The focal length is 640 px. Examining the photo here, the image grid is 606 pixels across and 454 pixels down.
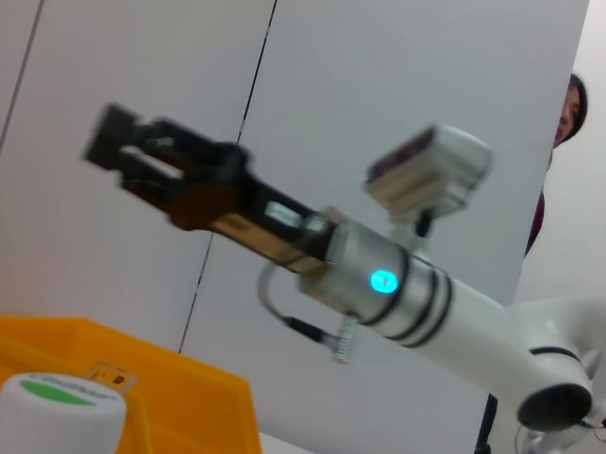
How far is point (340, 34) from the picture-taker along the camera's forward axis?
2.832ft

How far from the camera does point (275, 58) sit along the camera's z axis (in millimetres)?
880

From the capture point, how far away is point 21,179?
529 millimetres

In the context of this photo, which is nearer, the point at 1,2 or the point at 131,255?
the point at 1,2

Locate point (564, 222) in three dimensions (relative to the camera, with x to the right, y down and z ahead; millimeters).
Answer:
(935, -15, 2352)

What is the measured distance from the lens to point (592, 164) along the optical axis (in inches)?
92.69

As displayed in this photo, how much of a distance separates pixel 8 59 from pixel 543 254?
2172 millimetres

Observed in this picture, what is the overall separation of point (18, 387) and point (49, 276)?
461mm

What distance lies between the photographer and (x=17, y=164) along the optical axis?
0.52 m

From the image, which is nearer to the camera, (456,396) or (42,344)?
(42,344)

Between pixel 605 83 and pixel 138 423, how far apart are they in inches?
94.36

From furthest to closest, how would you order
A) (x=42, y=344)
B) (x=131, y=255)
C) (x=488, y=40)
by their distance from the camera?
1. (x=488, y=40)
2. (x=131, y=255)
3. (x=42, y=344)

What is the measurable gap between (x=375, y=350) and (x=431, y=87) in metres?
0.34

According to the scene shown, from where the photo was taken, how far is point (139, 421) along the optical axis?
0.38 metres

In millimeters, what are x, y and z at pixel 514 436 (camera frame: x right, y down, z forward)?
(682, 679, 2108)

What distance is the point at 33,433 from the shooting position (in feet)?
0.49

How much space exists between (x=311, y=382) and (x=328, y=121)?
345 millimetres

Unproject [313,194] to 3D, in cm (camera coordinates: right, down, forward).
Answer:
(1.4, -4.4, 85.5)

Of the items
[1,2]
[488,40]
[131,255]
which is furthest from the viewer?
[488,40]

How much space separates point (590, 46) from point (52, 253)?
230.6 cm

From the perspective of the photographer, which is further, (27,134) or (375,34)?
(375,34)

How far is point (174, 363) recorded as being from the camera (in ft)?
1.74

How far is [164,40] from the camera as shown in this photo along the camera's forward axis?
667 mm
